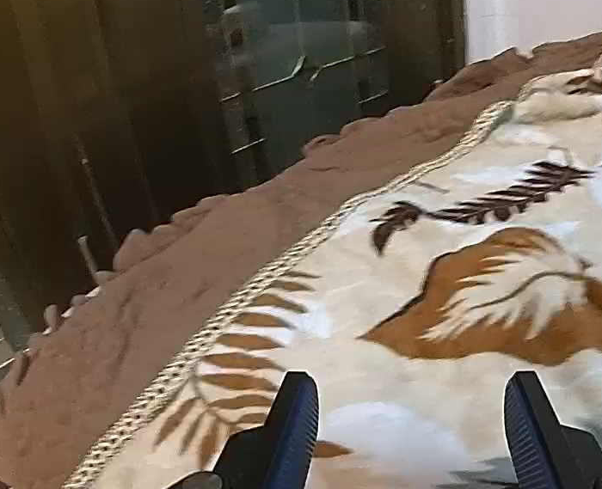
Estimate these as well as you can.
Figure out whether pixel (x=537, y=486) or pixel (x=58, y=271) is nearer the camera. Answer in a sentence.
The nearer one is pixel (x=537, y=486).
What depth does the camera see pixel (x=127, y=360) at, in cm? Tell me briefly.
Somewhere near 30.2 cm.
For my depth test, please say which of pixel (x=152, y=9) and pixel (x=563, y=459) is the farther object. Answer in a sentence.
Pixel (x=152, y=9) is the farther one.
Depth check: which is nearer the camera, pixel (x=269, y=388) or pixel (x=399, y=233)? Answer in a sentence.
That's pixel (x=269, y=388).
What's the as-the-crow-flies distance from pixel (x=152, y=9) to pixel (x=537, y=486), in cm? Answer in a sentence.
That's roughly 76.1 cm.
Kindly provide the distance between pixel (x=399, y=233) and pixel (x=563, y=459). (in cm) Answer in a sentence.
My estimate is 27.8 cm.
